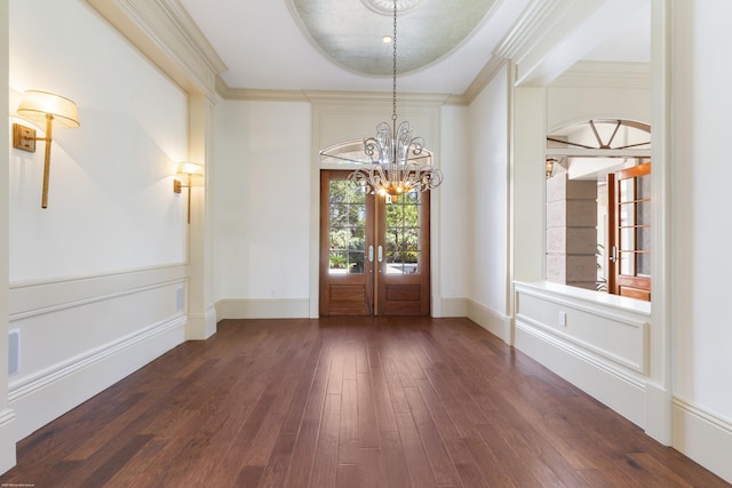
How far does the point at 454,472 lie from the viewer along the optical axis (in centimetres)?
178

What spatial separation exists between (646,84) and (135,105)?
229 inches

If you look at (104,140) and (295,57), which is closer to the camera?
(104,140)

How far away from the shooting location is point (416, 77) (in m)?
4.81

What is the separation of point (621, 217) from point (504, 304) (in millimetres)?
2810

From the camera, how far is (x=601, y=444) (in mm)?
2049

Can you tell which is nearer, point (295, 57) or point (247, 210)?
point (295, 57)

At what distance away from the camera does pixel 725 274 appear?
1.78 meters

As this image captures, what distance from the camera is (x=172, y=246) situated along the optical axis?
3.86 meters

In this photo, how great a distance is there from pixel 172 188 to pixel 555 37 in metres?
4.24

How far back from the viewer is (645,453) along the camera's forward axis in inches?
77.1

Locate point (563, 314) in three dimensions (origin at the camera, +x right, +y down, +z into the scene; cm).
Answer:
(181, 65, 310)

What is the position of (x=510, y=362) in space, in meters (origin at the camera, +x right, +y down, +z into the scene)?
(1.47, 1.21, 3.43)

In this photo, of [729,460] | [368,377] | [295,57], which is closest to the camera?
[729,460]

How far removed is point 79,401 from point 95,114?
2.22 meters

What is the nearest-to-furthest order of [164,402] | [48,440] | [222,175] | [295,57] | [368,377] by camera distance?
[48,440] → [164,402] → [368,377] → [295,57] → [222,175]

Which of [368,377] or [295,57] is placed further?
[295,57]

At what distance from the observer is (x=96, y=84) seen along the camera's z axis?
8.86 ft

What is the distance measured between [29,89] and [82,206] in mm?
818

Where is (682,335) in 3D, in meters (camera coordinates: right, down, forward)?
(1.87, 0.54, 2.00)

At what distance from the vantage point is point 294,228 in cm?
531

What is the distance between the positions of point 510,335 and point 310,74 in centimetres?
435

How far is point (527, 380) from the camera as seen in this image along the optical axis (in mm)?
3006
